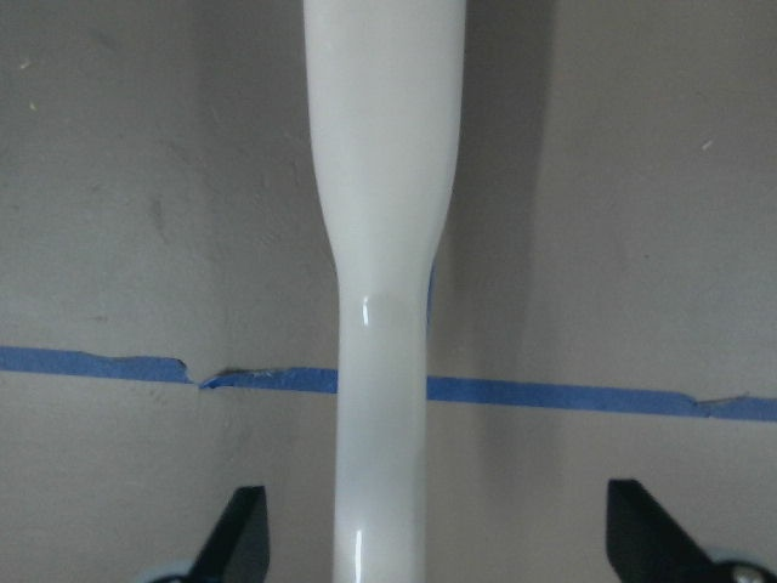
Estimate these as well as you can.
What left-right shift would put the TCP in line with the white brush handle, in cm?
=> Left: 1.3 cm.
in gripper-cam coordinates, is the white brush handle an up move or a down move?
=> Up.
